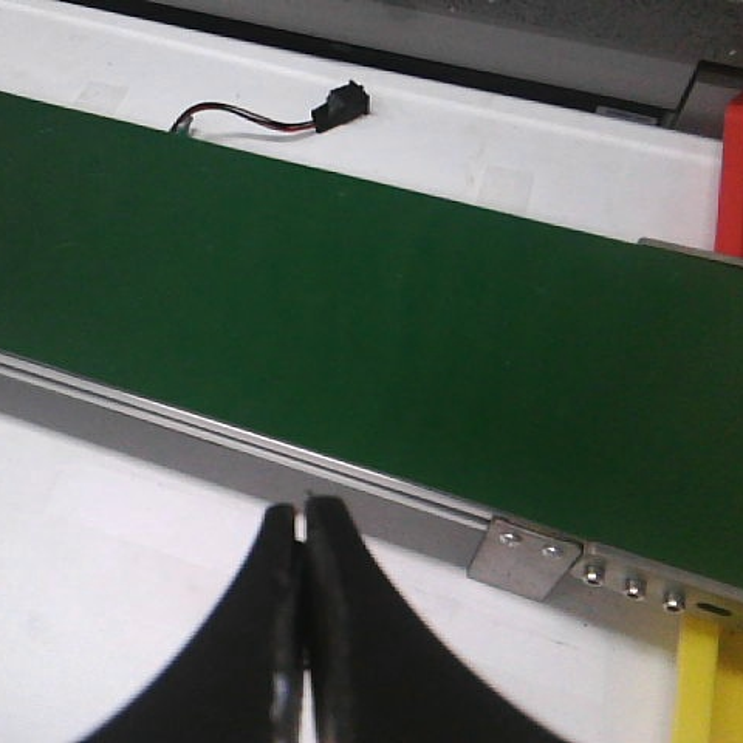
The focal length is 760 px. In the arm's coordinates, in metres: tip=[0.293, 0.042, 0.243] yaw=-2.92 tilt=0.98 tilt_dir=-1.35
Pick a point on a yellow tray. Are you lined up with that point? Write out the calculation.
Yellow tray: at (736, 688)
Spot straight below the gripper: (323, 741)
Offset right in the image ≈ 0.168 m
Offset up in the image ≈ 0.027 m
Image right, in the arm's axes = (cos(yaw), sin(yaw)) = (cos(-2.92), sin(-2.92)) = (-0.976, -0.220)
Image up, in the arm's axes = (-sin(yaw), cos(yaw)) = (0.220, -0.976)
Move = offset right × image right + offset up × image up = 0.168 × (-0.976, -0.220) + 0.027 × (0.220, -0.976) = (-0.158, -0.063) m
Target = tip + move = (0.293, 0.042) + (-0.158, -0.063) = (0.135, -0.021) m
Length of the move = √((-0.158)² + (-0.063)²) = 0.170 m
Lined up (within 0.02 m)? 0.170 ≥ 0.02, so no
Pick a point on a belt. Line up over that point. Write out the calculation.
Belt: at (274, 296)
Spot straight below the gripper: (323, 741)
Offset right in the image ≈ -0.016 m
Offset up in the image ≈ 0.179 m
Image right, in the arm's axes = (cos(yaw), sin(yaw)) = (cos(-2.92), sin(-2.92)) = (-0.976, -0.220)
Image up, in the arm's axes = (-sin(yaw), cos(yaw)) = (0.220, -0.976)
Move = offset right × image right + offset up × image up = -0.016 × (-0.976, -0.220) + 0.179 × (0.220, -0.976) = (0.055, -0.171) m
Target = tip + move = (0.293, 0.042) + (0.055, -0.171) = (0.348, -0.129) m
Length of the move = √(0.055² + (-0.171)²) = 0.180 m
Already lined up (within 0.02 m)? 0.180 ≥ 0.02, so no
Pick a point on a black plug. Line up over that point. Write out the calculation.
Black plug: at (338, 106)
Spot straight below the gripper: (323, 741)
Offset right in the image ≈ 0.021 m
Offset up in the image ≈ 0.378 m
Image right, in the arm's axes = (cos(yaw), sin(yaw)) = (cos(-2.92), sin(-2.92)) = (-0.976, -0.220)
Image up, in the arm's axes = (-sin(yaw), cos(yaw)) = (0.220, -0.976)
Move = offset right × image right + offset up × image up = 0.021 × (-0.976, -0.220) + 0.378 × (0.220, -0.976) = (0.063, -0.374) m
Target = tip + move = (0.293, 0.042) + (0.063, -0.374) = (0.356, -0.332) m
Length of the move = √(0.063² + (-0.374)²) = 0.379 m
Already lined up (within 0.02 m)? 0.379 ≥ 0.02, so no
